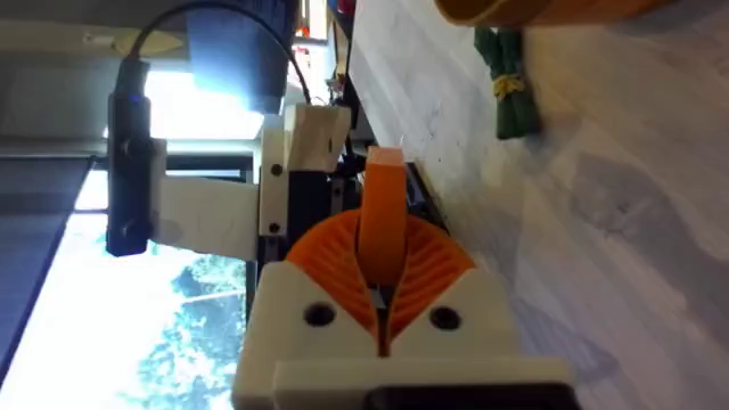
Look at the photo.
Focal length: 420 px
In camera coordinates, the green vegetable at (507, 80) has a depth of 31 cm.
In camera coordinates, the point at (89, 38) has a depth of 305 cm.
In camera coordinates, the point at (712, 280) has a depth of 19 cm.
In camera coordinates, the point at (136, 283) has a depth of 290 cm.
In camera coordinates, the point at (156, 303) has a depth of 284 cm.
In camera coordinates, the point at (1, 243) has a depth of 272 cm.
